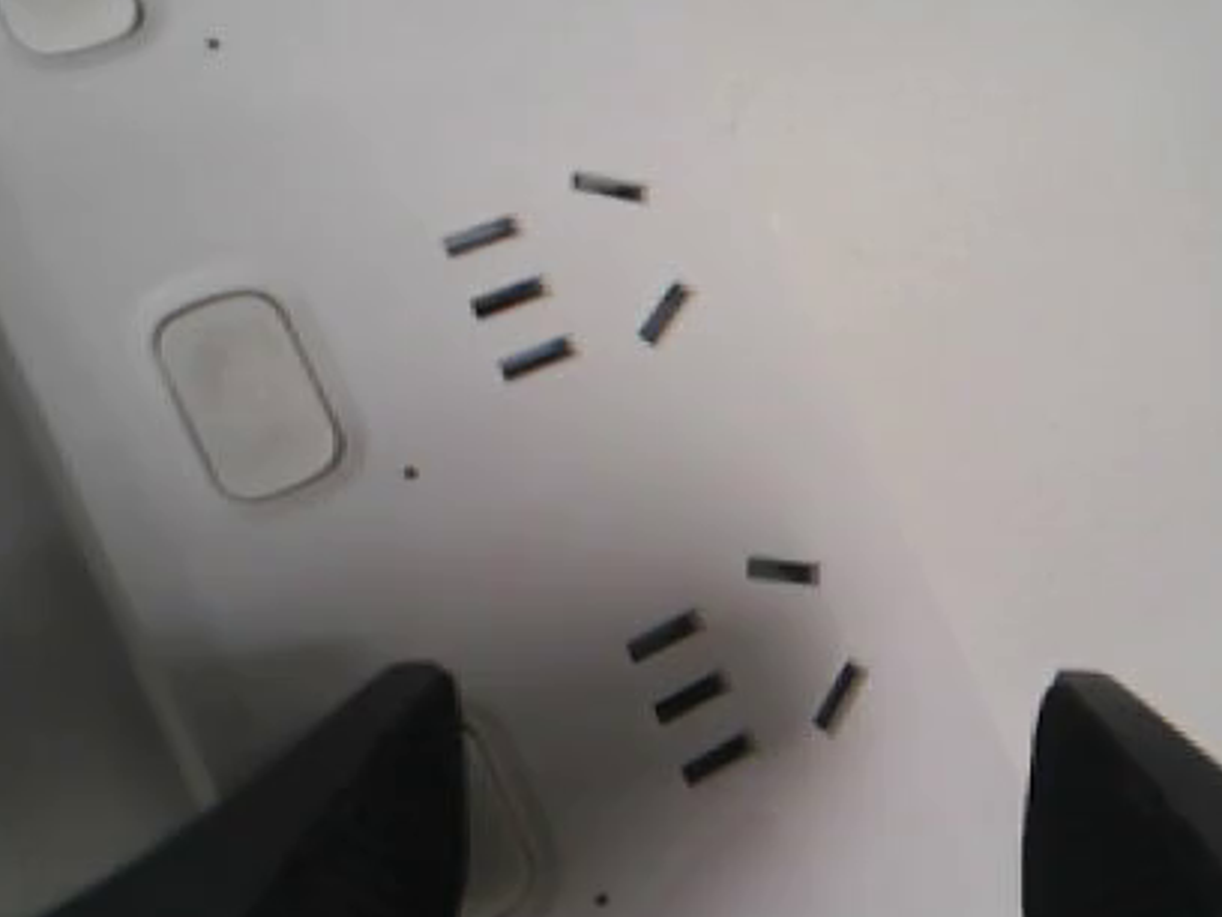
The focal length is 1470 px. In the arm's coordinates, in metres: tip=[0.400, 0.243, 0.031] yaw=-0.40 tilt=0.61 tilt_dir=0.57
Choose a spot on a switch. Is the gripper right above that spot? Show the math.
Switch: pixel (495, 831)
Where the gripper would land: (667, 821)
Gap right in the image ≈ -0.016 m
Gap up in the image ≈ 0.000 m
Image right, in the arm's axes = (cos(yaw), sin(yaw)) = (cos(-0.40), sin(-0.40)) = (0.921, -0.389)
Image up, in the arm's axes = (-sin(yaw), cos(yaw)) = (0.389, 0.921)
Move = gap right · image right + gap up · image up = -0.016 · (0.921, -0.389) + 0.000 · (0.389, 0.921) = (-0.015, 0.006) m
Target = tip + move = (0.400, 0.243) + (-0.015, 0.006) = (0.385, 0.249) m
Distance to move = √((-0.015)² + 0.006²) = 0.016 m
Lined up (within 0.02 m)? 0.016 < 0.02, so yes
